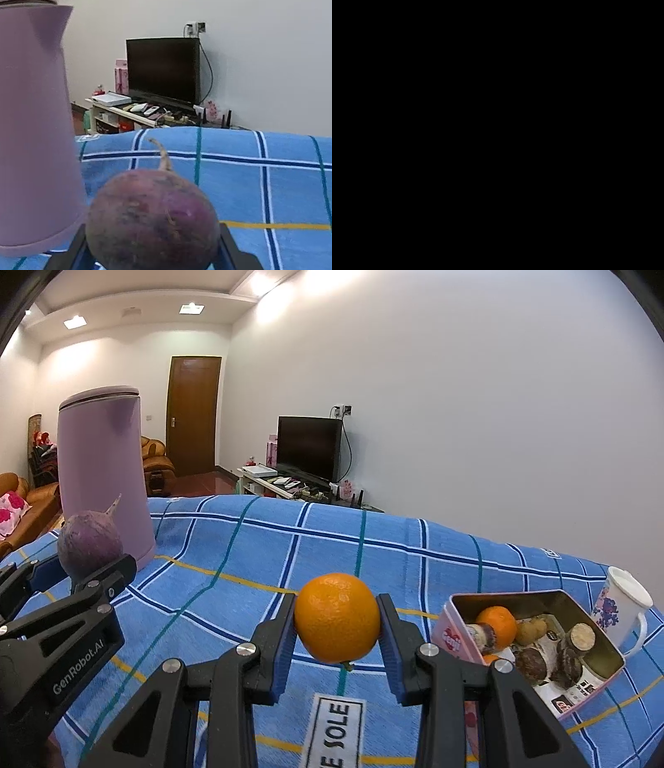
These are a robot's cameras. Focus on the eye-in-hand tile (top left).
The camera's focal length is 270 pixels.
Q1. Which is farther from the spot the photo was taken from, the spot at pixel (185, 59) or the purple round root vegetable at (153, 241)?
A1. the spot at pixel (185, 59)

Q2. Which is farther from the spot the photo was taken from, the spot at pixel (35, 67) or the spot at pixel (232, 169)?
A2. the spot at pixel (232, 169)

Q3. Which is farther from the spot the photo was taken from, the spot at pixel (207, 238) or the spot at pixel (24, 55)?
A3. the spot at pixel (24, 55)

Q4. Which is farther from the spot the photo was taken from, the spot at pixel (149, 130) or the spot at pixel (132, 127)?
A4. the spot at pixel (132, 127)

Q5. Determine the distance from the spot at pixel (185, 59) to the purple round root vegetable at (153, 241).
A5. around 1735 mm

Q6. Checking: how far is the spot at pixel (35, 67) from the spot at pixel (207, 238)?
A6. around 178 mm

